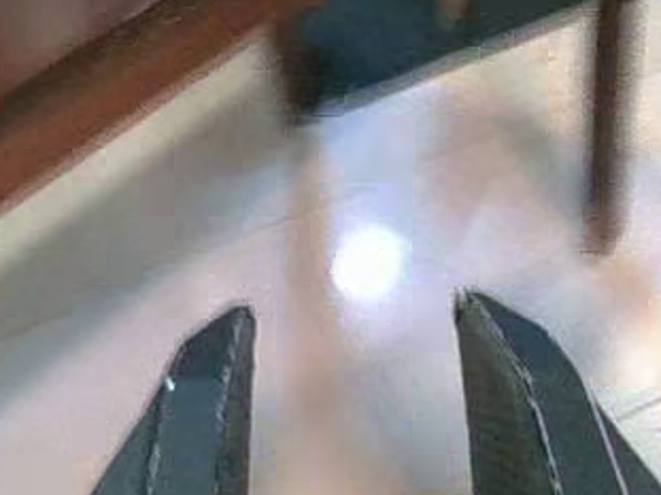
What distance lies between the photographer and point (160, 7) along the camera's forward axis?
1.572 feet

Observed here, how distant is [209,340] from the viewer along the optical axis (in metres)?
0.10

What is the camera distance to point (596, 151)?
3.533 ft

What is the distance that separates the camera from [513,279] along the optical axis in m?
1.20

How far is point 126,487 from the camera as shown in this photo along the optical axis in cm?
7.9

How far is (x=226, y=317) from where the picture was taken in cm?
10.9

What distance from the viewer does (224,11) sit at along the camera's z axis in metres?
0.52

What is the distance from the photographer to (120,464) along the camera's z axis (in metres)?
0.09

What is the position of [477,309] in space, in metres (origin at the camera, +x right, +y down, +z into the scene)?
(0.018, 0.007, 0.107)

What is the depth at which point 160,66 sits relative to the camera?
1.650ft
